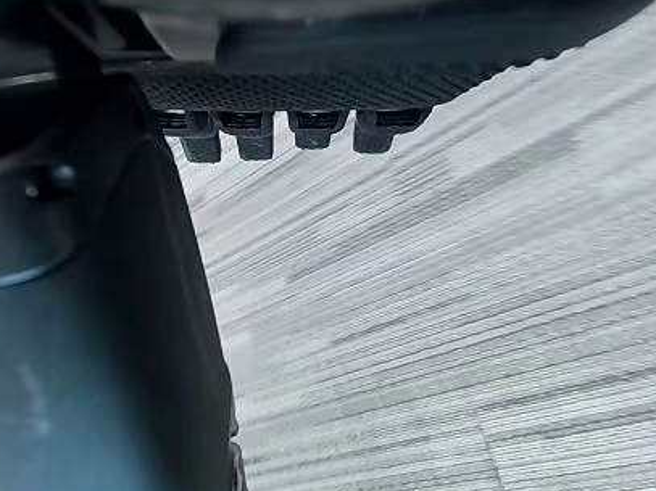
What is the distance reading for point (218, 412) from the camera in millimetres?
67

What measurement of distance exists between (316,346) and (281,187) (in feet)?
0.999

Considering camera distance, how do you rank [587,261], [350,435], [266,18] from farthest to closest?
1. [350,435]
2. [587,261]
3. [266,18]

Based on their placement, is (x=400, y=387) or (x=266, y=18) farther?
(x=400, y=387)

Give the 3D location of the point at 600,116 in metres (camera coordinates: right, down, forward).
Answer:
(0.322, -0.153, 0.608)

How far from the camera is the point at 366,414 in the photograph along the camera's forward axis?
703mm

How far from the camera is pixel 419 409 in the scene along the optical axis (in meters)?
0.661

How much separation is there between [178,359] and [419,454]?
26.01 inches

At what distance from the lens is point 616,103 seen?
602 mm

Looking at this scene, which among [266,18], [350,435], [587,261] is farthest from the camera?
[350,435]

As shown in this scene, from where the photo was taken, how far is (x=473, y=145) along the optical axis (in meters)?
0.697

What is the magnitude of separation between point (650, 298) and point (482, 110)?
31.8 cm

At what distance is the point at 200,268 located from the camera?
2.70 inches

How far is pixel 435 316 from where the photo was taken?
0.675 meters

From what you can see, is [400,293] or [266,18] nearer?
[266,18]

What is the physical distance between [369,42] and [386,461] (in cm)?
69.9

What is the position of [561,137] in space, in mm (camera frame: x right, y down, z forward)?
(288, -133, 630)

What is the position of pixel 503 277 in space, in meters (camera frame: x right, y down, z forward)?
(0.222, 0.042, 0.635)

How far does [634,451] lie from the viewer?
1.710ft

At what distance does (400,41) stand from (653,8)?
704mm

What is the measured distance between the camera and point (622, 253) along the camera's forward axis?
0.565 metres

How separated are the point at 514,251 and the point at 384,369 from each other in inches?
9.44
